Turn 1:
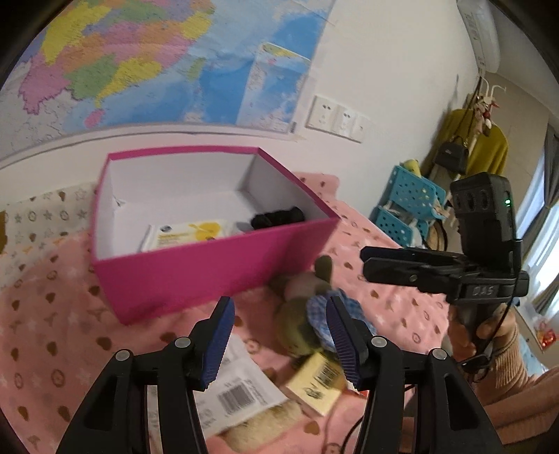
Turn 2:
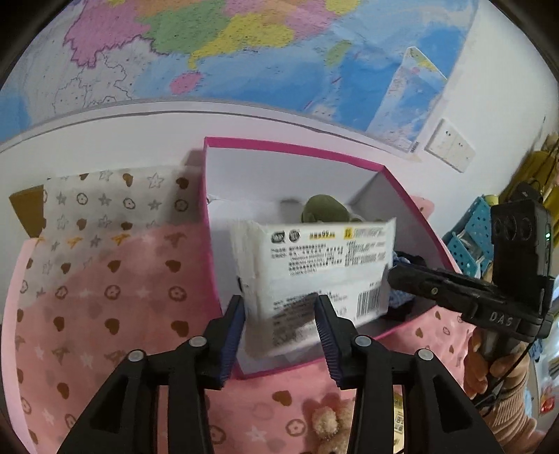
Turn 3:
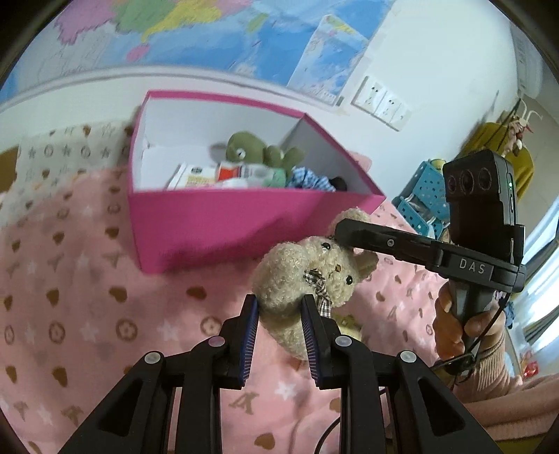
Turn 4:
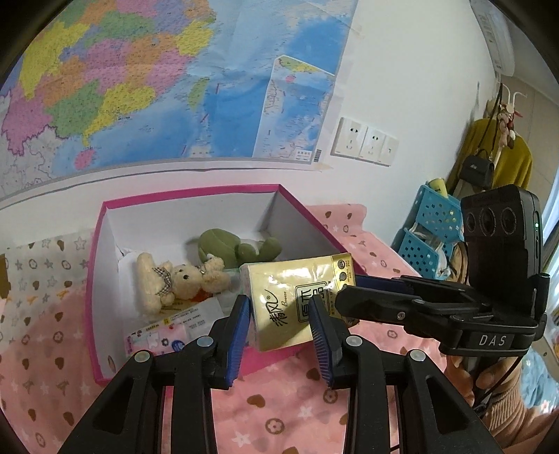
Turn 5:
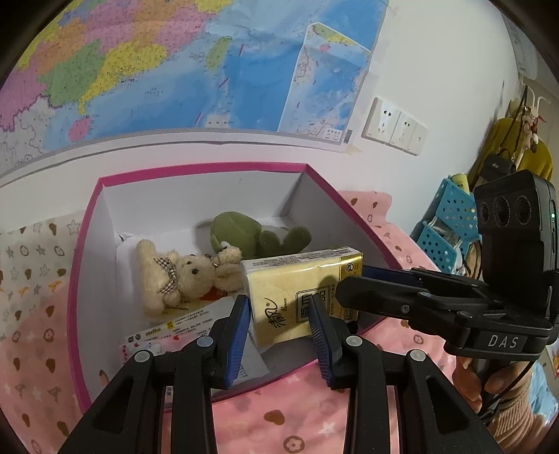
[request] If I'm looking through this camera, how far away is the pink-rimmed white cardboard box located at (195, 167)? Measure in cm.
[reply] 23.6 cm
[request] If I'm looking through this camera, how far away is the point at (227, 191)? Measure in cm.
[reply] 28.3 cm
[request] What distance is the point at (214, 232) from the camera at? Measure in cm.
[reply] 24.5 cm
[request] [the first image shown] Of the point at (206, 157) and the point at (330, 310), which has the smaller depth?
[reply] The point at (330, 310)
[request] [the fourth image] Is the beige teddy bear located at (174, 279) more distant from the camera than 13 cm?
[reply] Yes
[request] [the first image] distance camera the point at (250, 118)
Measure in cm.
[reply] 37.6 cm
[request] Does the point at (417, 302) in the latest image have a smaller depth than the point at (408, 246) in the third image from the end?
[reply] Yes
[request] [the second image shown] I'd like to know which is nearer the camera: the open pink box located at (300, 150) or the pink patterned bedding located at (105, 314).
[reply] The pink patterned bedding
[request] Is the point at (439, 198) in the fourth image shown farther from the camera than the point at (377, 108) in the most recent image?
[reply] Yes
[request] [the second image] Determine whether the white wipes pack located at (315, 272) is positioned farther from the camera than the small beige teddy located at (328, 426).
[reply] No
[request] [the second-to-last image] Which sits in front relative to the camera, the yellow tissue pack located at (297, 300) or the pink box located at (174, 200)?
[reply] The yellow tissue pack
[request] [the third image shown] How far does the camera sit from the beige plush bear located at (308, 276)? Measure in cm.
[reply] 12.3 cm
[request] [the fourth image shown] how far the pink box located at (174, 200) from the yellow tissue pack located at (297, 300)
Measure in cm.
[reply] 25.0 cm
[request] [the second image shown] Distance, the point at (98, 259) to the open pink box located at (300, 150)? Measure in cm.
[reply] 30.0 cm
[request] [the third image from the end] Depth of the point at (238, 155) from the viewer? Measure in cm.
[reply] 29.7 cm
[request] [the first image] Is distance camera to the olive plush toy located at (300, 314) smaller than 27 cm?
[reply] Yes
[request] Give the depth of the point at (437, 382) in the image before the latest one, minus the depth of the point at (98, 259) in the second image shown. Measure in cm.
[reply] -14.8 cm
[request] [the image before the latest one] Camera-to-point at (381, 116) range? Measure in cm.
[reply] 40.6 cm
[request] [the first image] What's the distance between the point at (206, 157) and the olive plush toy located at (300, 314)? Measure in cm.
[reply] 31.3 cm
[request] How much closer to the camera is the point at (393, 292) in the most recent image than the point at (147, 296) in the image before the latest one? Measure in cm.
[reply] 11.0 cm
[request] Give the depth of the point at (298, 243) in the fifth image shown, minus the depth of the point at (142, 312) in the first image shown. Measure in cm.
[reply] 6.2 cm
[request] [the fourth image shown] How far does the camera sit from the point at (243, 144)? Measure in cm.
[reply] 31.5 cm
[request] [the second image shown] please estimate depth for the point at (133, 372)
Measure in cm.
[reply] 5.1 cm
